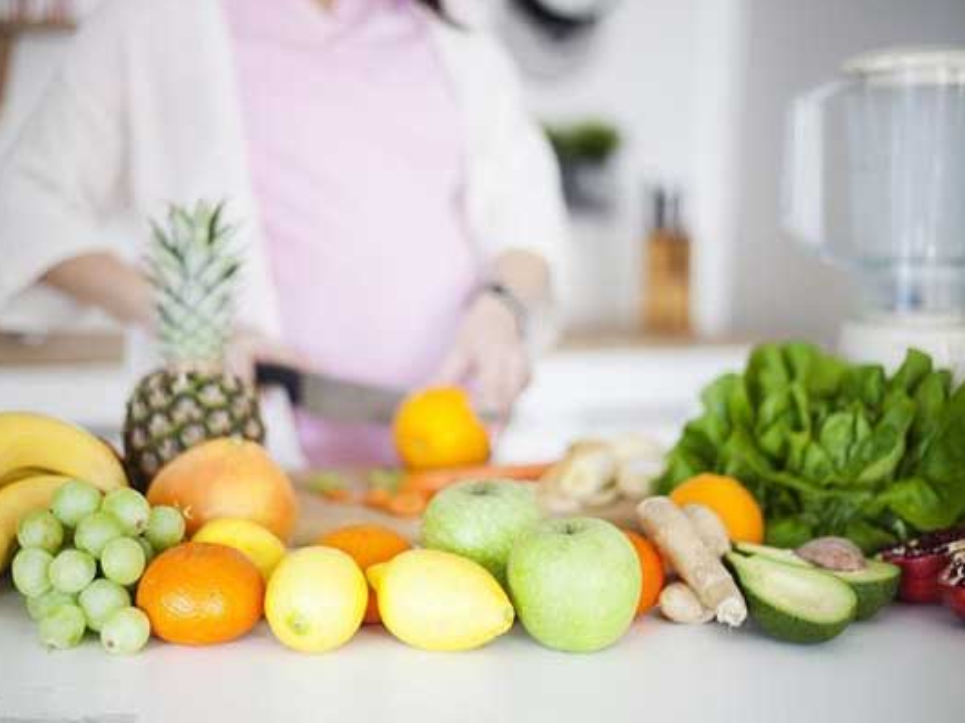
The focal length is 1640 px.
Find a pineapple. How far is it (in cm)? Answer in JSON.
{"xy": [190, 345], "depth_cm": 140.6}
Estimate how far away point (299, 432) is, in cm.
187.1
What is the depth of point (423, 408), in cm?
152.4
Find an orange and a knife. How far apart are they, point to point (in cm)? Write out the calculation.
Orange: at (226, 487), depth ≈ 121.9 cm
Knife: at (332, 394), depth ≈ 166.6 cm
Difference across the image ≈ 8.1 cm
Depth difference = 166.6 - 121.9 = 44.7 cm
Distance = √(difference across the image² + depth difference²) = √(8.1² + 44.7²) = 45.4 cm
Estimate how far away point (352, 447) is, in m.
1.881
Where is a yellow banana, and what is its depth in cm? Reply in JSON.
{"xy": [15, 454], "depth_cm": 120.5}
